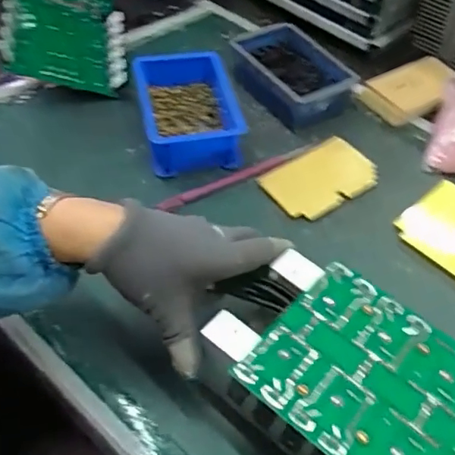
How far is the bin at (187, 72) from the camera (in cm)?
59.4
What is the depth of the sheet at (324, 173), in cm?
58.4
